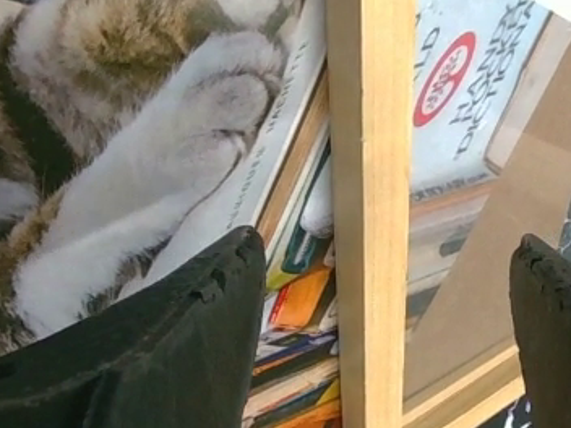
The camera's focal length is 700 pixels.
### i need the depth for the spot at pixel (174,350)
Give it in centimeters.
About 9.3 centimeters from the camera.

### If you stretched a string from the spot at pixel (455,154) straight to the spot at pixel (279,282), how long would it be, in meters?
Looks like 0.065 meters.

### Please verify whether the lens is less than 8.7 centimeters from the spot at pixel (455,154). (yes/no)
no

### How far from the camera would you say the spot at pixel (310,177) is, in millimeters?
Around 185 millimeters.

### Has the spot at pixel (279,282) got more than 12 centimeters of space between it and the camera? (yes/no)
yes

